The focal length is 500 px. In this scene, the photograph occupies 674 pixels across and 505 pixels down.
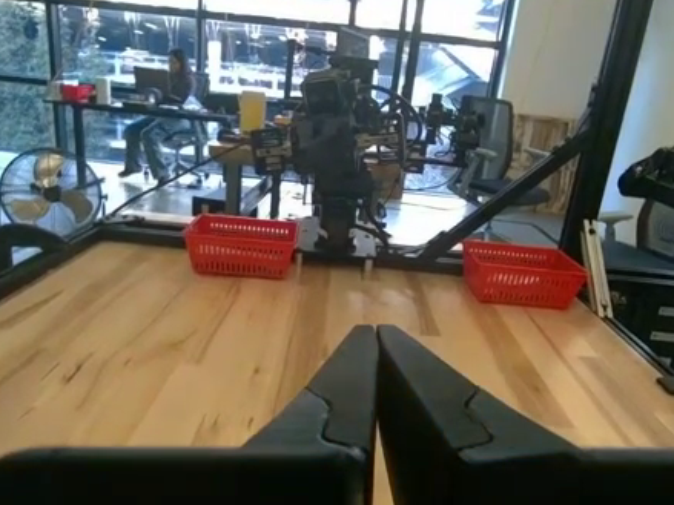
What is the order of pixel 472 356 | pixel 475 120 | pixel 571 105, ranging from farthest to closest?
1. pixel 571 105
2. pixel 475 120
3. pixel 472 356

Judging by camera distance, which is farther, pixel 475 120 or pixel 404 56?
pixel 404 56

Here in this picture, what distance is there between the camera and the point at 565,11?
159.50 inches

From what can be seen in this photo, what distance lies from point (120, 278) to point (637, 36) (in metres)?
0.740

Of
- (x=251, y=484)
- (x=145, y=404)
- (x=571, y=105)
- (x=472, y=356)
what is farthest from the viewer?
(x=571, y=105)

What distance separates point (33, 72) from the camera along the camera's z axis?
4.020 metres

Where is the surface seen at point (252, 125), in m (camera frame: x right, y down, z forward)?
(-0.363, -0.546, 2.143)

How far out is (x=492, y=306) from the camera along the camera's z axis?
2.179 feet

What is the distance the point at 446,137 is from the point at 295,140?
2.151m

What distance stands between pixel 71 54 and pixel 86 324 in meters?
4.214

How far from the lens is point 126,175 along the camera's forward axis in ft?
12.316

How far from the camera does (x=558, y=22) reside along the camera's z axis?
160.31 inches

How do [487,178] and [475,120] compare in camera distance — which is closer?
[475,120]

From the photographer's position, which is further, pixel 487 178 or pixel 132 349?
pixel 487 178

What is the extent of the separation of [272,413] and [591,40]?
4.679 metres

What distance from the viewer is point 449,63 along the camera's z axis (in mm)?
4050

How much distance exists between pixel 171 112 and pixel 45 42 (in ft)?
4.253

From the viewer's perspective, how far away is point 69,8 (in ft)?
12.617

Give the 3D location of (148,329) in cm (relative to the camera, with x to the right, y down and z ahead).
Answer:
(-19.6, 8.0, 51.3)

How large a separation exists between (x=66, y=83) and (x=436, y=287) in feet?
12.966

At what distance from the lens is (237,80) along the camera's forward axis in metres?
3.945

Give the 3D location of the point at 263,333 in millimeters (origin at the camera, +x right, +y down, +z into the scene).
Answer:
(-79, 87, 530)

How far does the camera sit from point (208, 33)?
385.2cm
